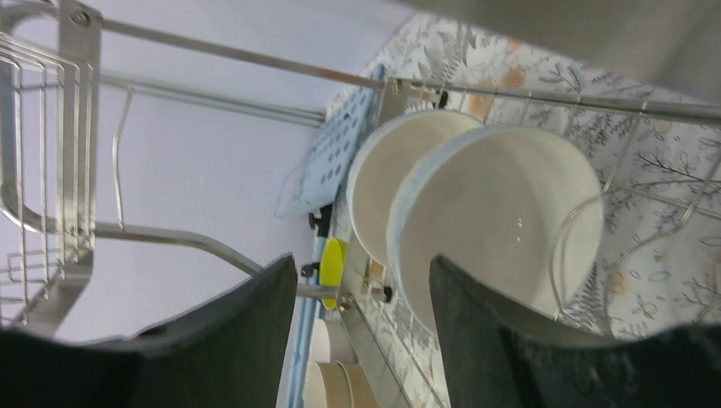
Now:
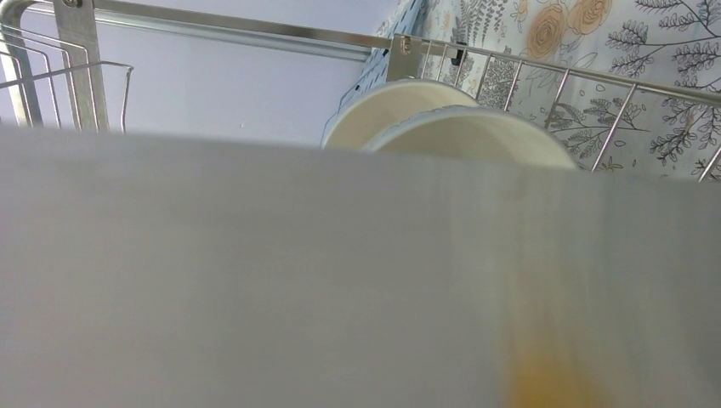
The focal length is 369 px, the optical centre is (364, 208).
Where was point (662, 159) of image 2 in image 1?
hidden
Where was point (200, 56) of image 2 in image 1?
[163, 109]
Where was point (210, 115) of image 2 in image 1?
[169, 163]
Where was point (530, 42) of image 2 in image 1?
[471, 99]
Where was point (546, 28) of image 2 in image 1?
[482, 90]
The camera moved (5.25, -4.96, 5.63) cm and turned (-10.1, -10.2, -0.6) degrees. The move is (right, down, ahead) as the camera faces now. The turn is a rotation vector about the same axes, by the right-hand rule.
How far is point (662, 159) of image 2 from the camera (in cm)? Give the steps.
In image 1: hidden, so can't triangulate
Depth ≈ 17.0 cm
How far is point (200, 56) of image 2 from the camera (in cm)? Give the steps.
In image 1: (163, 109)
Lens distortion: small
With the camera's turn undone = (163, 109) rotated by (10.1, 10.2, 0.6) degrees = (233, 44)
Parallax in x = 233 − 200 = 33 px
Pixels from centre = 233 − 364 = -131 px
Depth = (focal length × move right − pixels from centre × move ahead) ÷ parallax = (369 × 5.25 − (-131) × 5.63) ÷ 33 = (1937.25 − (-737.53)) ÷ 33 = 2674.78 ÷ 33 = 81.1 cm
